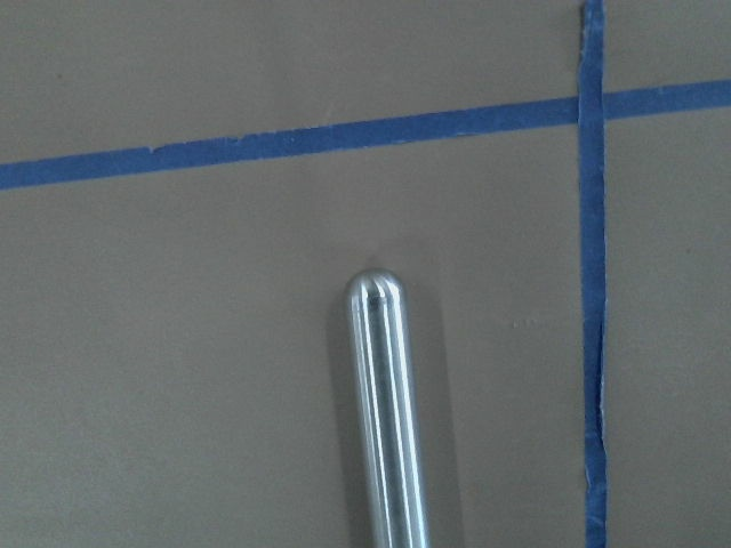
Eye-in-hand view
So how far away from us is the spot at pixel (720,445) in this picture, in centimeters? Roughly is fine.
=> approximately 23 cm
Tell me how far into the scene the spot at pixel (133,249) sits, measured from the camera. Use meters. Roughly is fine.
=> approximately 0.21 m
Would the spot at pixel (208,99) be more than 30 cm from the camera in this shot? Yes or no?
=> no
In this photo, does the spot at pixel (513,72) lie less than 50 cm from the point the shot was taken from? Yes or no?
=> yes
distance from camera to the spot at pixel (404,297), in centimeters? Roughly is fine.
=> approximately 21 cm
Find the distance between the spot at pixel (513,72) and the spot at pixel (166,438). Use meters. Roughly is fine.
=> approximately 0.21 m
